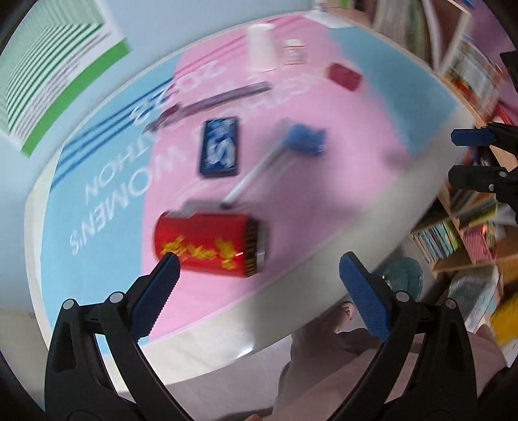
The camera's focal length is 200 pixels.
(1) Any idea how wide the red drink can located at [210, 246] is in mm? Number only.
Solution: 59
